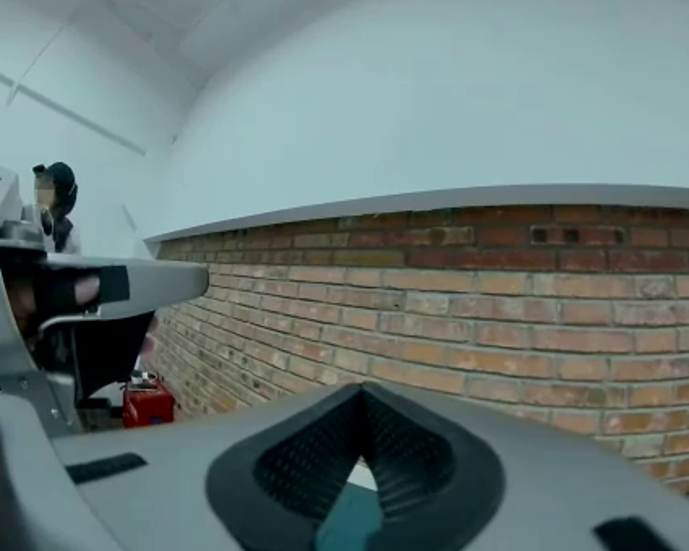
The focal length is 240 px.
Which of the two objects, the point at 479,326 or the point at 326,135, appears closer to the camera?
the point at 479,326

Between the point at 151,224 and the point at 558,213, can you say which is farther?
the point at 151,224

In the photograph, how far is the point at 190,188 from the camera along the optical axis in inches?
46.57

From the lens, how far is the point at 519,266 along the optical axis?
1.520 feet

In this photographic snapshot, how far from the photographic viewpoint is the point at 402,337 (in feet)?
1.894

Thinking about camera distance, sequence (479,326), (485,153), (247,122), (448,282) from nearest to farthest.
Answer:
(485,153)
(479,326)
(448,282)
(247,122)

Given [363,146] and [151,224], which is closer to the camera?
[363,146]

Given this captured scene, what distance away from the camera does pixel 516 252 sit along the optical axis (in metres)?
0.471

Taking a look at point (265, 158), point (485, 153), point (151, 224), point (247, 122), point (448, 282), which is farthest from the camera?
point (151, 224)

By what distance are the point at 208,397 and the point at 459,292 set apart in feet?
3.555

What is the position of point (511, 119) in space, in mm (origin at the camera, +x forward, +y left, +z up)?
(391, -350, 329)

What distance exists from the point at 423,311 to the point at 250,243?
75.8 centimetres

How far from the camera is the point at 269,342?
0.812 metres

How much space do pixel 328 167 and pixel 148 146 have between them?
6.692ft

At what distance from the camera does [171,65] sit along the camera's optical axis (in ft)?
5.141

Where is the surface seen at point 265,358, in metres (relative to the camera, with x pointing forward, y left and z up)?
(0.807, 0.273, -0.287)

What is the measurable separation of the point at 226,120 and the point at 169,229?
695 mm

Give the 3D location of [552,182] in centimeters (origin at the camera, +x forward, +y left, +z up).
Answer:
(33.7, -37.5, 16.6)

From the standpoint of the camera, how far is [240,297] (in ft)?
3.116

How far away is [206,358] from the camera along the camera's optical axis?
100.5 cm

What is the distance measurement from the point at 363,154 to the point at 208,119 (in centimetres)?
148.2

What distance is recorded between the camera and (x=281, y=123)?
0.828 m

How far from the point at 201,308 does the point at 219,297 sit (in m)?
0.169
